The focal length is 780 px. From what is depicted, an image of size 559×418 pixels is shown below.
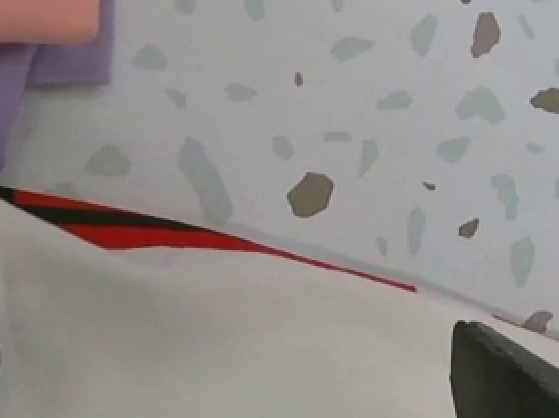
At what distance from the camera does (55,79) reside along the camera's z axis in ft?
0.780

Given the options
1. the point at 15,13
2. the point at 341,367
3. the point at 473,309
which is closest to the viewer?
the point at 15,13

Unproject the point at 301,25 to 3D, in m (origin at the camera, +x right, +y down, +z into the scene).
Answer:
(0.008, -0.067, 0.284)

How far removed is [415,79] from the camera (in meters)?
0.299

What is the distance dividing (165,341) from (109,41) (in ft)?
0.324

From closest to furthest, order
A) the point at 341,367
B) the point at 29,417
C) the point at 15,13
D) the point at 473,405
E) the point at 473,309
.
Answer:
the point at 473,405 → the point at 15,13 → the point at 29,417 → the point at 341,367 → the point at 473,309

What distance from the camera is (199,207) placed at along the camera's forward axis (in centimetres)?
26.4

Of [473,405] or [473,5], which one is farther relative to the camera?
[473,5]

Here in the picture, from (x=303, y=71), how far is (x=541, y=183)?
0.110 meters

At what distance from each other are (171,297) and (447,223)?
0.110 meters

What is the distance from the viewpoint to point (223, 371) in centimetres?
26.2

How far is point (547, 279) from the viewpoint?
0.313 meters

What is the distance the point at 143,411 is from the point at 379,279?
0.317ft

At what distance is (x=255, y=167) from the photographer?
27.3cm

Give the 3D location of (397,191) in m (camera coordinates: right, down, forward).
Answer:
(0.044, -0.007, 0.292)

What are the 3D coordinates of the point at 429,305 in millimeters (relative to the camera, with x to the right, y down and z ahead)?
(56, 36, 292)

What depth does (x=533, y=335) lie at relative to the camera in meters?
0.306

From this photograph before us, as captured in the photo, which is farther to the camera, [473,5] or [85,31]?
[473,5]

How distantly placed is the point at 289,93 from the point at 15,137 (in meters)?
0.096

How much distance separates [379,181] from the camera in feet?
0.951

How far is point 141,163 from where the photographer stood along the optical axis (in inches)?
10.17

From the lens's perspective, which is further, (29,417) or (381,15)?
(381,15)

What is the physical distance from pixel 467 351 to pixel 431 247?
16.0 centimetres
